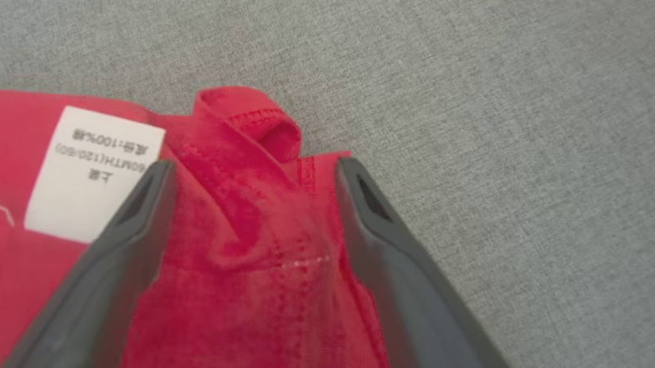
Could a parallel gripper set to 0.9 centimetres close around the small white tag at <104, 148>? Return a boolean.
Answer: false
